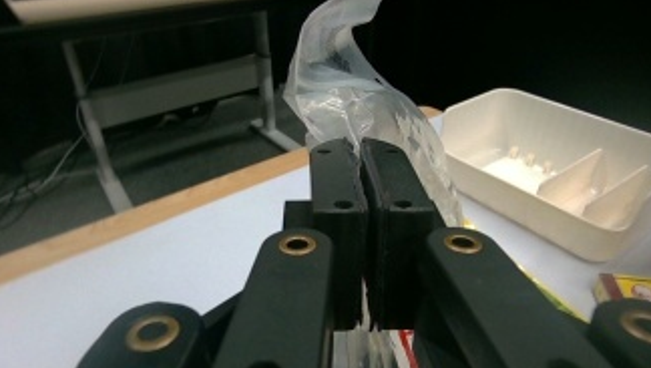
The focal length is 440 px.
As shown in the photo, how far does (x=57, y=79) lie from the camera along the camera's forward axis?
1872mm

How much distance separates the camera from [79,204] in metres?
1.698

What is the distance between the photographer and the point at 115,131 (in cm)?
214.1

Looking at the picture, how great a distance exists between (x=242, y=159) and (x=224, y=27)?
2.448ft

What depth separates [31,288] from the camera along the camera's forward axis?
407 mm

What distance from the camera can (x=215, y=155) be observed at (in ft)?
6.597

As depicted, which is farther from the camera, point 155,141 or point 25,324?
point 155,141

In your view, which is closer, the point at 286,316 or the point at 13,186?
the point at 286,316

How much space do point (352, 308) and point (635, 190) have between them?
51.0cm

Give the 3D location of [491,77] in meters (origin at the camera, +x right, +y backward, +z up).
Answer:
(0.470, -1.245, 0.302)

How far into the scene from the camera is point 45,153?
1968 millimetres

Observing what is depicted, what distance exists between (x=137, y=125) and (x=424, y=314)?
2.335m

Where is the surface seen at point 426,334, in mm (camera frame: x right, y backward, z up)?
(20, -84, -30)

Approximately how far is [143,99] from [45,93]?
50.0cm

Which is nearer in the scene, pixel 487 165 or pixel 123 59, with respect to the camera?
pixel 487 165

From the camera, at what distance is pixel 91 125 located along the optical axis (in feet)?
5.300

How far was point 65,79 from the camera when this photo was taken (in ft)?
6.227

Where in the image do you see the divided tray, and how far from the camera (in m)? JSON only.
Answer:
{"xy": [545, 163], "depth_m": 0.570}
